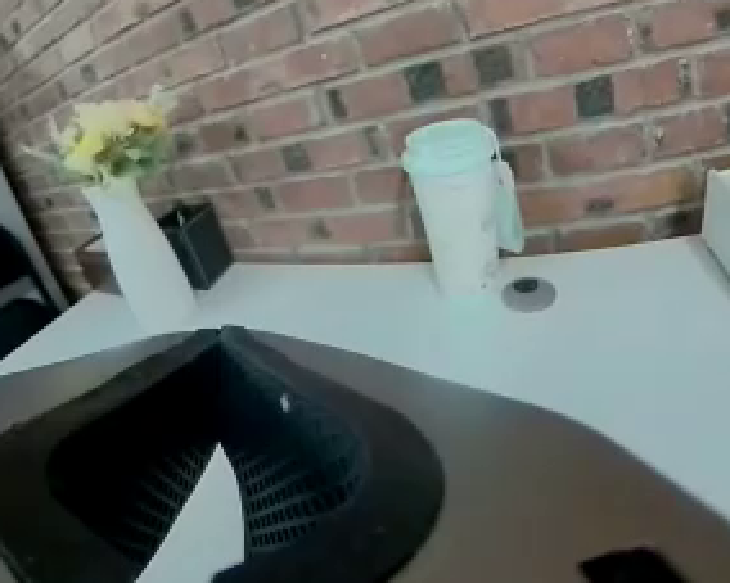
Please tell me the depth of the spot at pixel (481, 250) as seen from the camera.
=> about 0.420 m
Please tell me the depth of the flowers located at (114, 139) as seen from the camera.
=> about 0.368 m
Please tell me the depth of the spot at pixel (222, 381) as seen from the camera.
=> about 0.108 m
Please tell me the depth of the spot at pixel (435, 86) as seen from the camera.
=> about 0.411 m
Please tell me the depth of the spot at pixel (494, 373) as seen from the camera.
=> about 0.392 m
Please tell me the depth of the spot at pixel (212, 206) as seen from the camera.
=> about 0.591 m
